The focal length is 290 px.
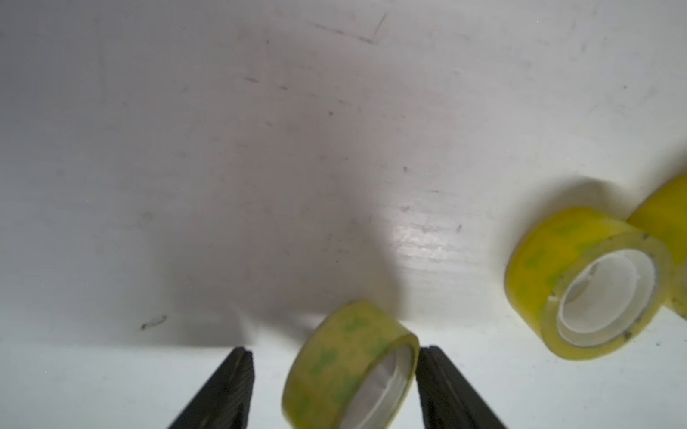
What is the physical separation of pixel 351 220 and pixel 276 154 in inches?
1.18

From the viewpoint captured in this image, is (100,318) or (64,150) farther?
(100,318)

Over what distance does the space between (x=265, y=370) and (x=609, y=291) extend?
0.126 meters

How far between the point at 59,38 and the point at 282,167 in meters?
0.057

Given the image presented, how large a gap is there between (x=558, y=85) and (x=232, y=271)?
109mm

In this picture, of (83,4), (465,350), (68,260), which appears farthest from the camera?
(465,350)

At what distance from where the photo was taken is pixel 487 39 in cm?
7.3

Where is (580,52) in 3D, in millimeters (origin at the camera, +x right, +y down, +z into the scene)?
(64, -41, 77)

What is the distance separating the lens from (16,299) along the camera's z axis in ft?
0.286

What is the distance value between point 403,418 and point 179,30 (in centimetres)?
15.7

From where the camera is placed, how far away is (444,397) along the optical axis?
0.258 feet

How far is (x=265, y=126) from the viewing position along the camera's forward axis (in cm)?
7.6

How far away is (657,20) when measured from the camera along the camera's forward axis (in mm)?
76

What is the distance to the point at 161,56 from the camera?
0.218ft

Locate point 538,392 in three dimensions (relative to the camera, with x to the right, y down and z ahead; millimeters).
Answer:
(89, 75, 139)

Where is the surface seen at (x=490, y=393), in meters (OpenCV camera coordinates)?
(0.065, 0.074, 0.135)

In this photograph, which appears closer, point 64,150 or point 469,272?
point 64,150

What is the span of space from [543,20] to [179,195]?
0.107 meters

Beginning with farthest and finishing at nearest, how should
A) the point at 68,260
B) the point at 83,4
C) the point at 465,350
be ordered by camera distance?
the point at 465,350 > the point at 68,260 > the point at 83,4

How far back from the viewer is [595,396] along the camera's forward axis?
14.5cm

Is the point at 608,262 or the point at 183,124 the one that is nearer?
the point at 183,124

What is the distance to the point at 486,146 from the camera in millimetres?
85

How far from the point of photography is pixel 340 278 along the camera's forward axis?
0.328 feet
